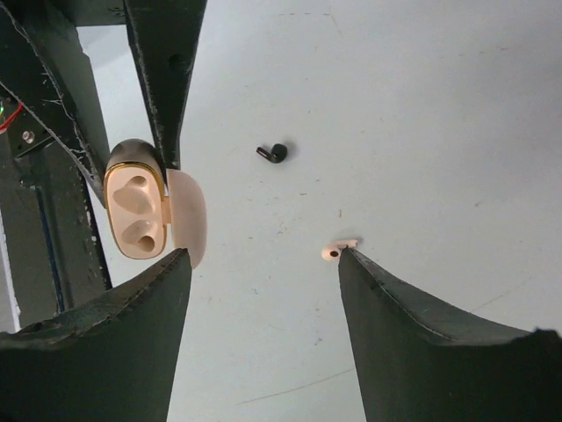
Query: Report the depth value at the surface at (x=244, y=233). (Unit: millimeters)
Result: 352 millimeters.
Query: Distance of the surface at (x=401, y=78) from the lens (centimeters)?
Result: 33.4 centimeters.
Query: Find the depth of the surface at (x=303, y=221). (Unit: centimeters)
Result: 33.9 centimeters.
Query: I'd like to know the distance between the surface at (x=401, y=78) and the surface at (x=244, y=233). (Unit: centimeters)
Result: 19.6 centimeters.
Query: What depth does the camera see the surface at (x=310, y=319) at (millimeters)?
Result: 324 millimeters.
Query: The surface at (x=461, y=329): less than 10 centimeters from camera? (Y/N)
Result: Y.
